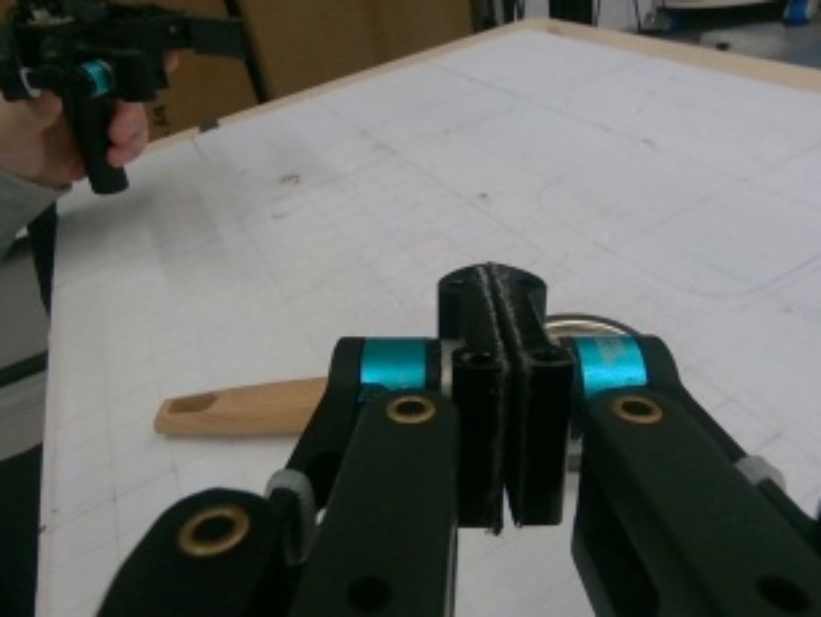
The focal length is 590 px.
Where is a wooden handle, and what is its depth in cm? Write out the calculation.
Location: (265, 408)
Edge pixels: (238, 389), (243, 435)
Apparent span = sqrt((243 - 238)^2 + (435 - 389)^2) = 46 px
True span ≈ 1.8 cm
Distance = focal length * true span / apparent span = 590 * 1.8 / 46 = 23.1 cm
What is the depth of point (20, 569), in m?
0.28
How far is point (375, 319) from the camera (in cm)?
28.8
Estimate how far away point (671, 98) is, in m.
0.45
